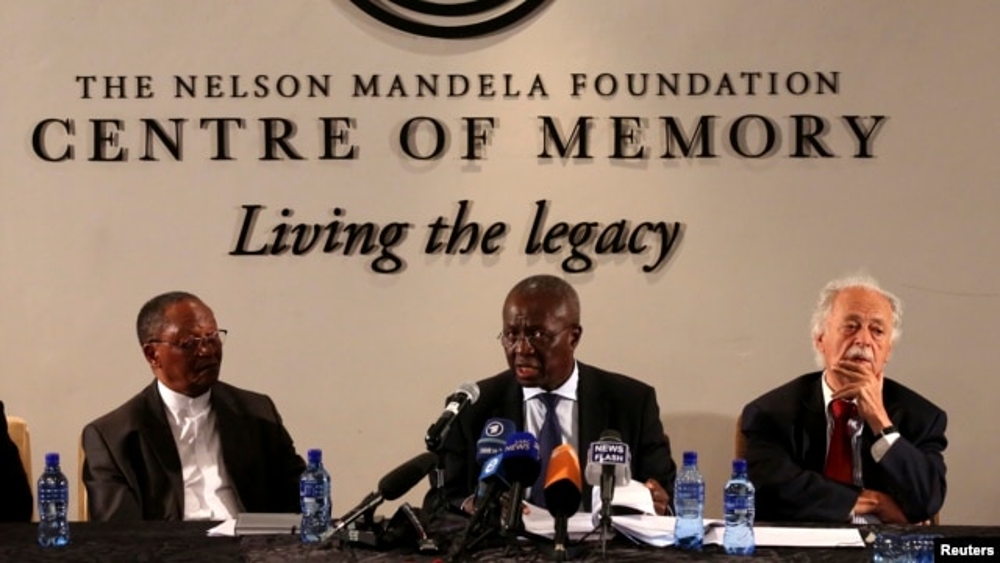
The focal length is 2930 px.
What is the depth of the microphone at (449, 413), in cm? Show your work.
Edges: (476, 384), (426, 448)
Physical size across the view ≈ 19.2 cm
Apparent size = √((476 − 426)² + (448 − 384)²) = 81 px
Depth = focal length × physical size / apparent size = 2930 × 19.2 / 81 = 694.5 cm
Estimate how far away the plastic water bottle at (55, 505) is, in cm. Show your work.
Edges: (52, 452), (54, 547)
Physical size across the view ≈ 23.9 cm
Apparent size = √((54 − 52)² + (547 − 452)²) = 95 px
Depth = focal length × physical size / apparent size = 2930 × 23.9 / 95 = 737.1 cm
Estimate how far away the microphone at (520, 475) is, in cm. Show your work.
Edges: (520, 431), (520, 528)
Physical size across the view ≈ 22.1 cm
Apparent size = 528 − 431 = 97 px
Depth = focal length × physical size / apparent size = 2930 × 22.1 / 97 = 667.6 cm
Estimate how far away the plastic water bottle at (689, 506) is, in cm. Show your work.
Edges: (689, 450), (689, 549)
Physical size across the view ≈ 24.6 cm
Apparent size = 549 − 450 = 99 px
Depth = focal length × physical size / apparent size = 2930 × 24.6 / 99 = 728.1 cm
